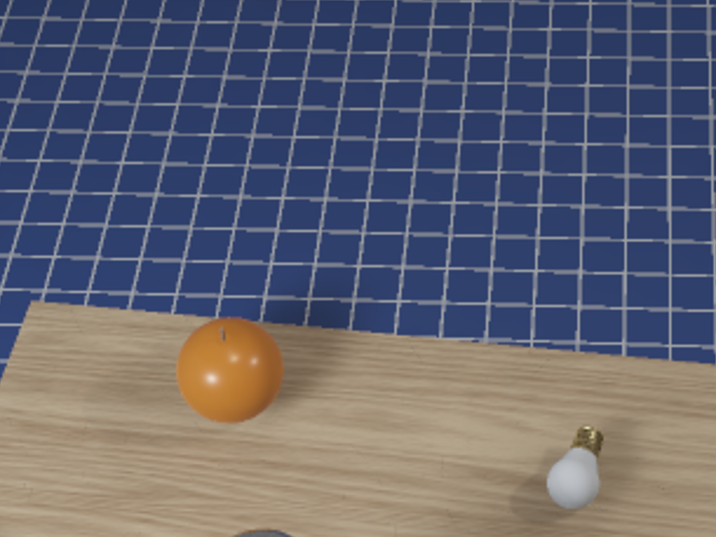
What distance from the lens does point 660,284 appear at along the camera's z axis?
3.920ft

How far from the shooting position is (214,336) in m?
1.120

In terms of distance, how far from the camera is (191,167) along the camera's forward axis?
1294 mm

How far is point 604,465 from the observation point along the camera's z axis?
110.9cm

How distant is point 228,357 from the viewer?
1.111 metres

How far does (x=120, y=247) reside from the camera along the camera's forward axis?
4.107ft

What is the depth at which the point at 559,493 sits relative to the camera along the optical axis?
1.073 metres
